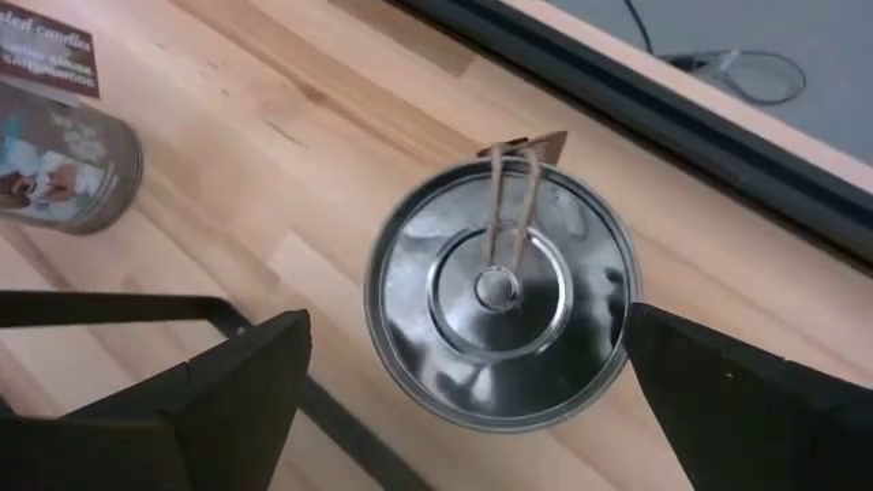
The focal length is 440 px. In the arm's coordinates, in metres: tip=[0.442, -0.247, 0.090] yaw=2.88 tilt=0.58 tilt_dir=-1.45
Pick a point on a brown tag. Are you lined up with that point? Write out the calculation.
Brown tag: pixel (47, 48)
Going straight down, the gripper lands at: (483, 323)
Error right in the picture ≈ -0.206 m
Error up in the picture ≈ 0.129 m
Picture right, in the arm's axes = (cos(yaw), sin(yaw)) = (cos(2.88), sin(2.88)) = (-0.966, 0.259)
Picture up, in the arm's axes = (-sin(yaw), cos(yaw)) = (-0.259, -0.966)
Move = error right × picture right + error up × picture up = -0.206 × (-0.966, 0.259) + 0.129 × (-0.259, -0.966) = (0.166, -0.178) m
New position = tip + move = (0.442, -0.247) + (0.166, -0.178) = (0.608, -0.425) m
Distance to move = √(0.166² + (-0.178)²) = 0.243 m
Lined up (within 0.02 m)? 0.243 ≥ 0.02, so no
